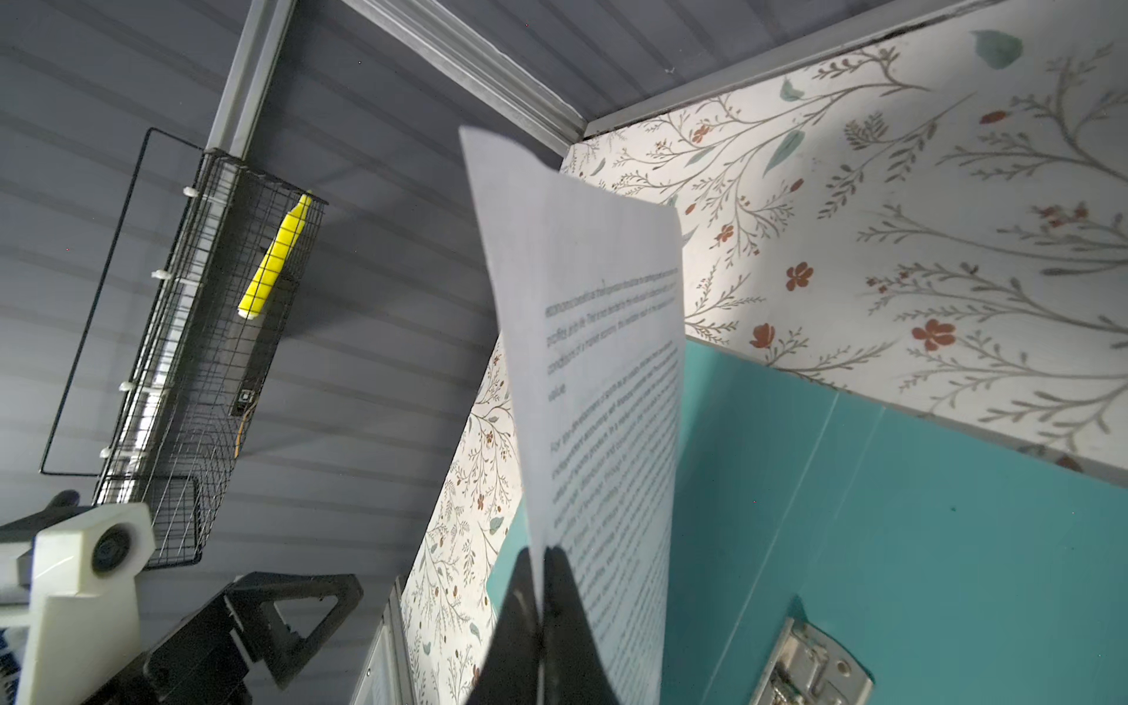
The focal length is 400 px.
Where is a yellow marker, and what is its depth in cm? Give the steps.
Pixel: (291, 226)
Opposite edges: (245, 317), (306, 194)
Size in pixels = √((306 - 245)² + (317 - 194)²) = 137 px
Physical size ≈ 11.7 cm
Distance from the camera = focal length × physical size / size in pixels = 400 × 11.7 / 137 = 34.2 cm
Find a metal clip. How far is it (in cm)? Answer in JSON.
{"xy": [812, 674], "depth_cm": 18.4}
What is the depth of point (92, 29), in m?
0.38
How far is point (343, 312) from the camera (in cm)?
53.9
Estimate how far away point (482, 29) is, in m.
0.49
